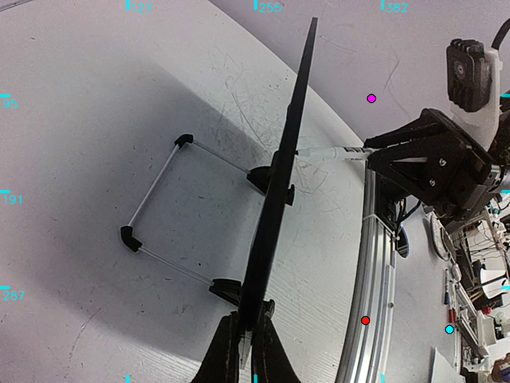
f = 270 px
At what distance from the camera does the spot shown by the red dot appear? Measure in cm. Approximately 35.2 cm.
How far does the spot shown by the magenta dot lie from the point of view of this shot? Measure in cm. Approximately 62.9 cm.
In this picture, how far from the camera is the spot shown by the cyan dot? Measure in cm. Approximately 54.3 cm.
